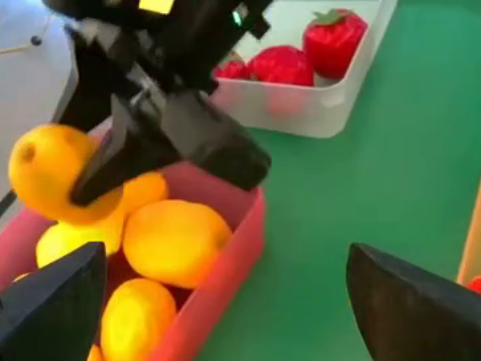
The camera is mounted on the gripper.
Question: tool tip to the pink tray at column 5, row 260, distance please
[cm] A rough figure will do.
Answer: 31 cm

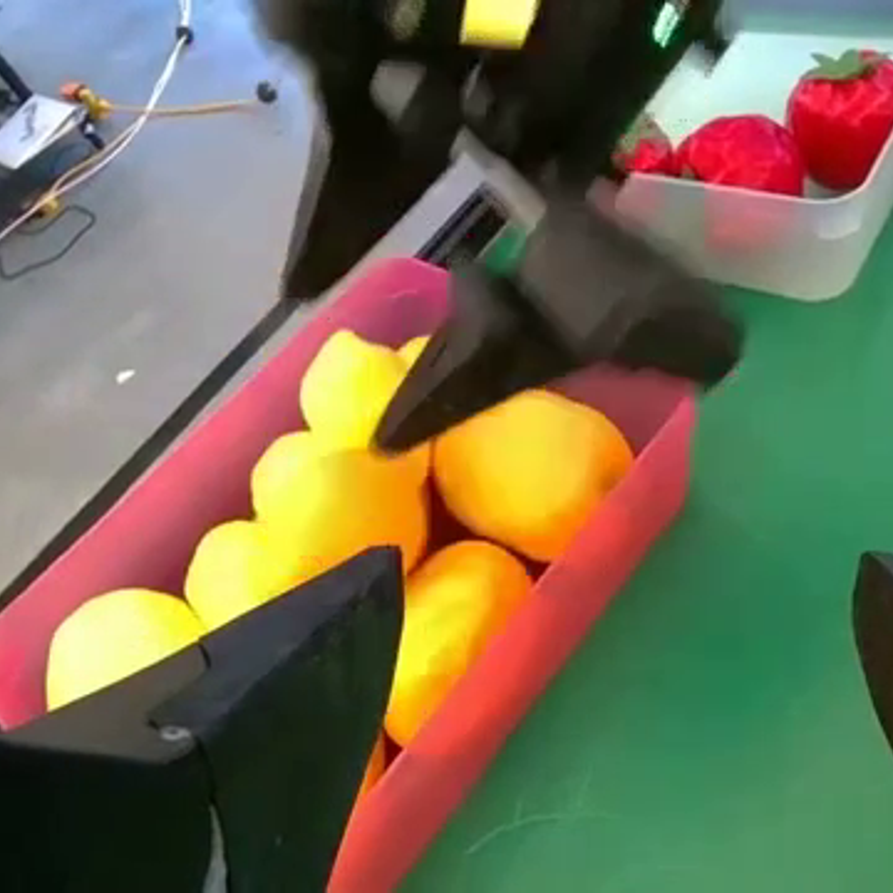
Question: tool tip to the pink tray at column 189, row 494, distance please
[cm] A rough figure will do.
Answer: 31 cm

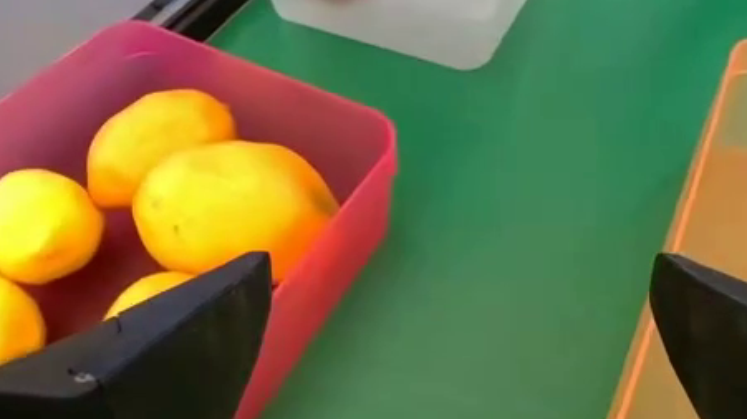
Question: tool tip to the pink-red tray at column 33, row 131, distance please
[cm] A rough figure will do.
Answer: 27 cm

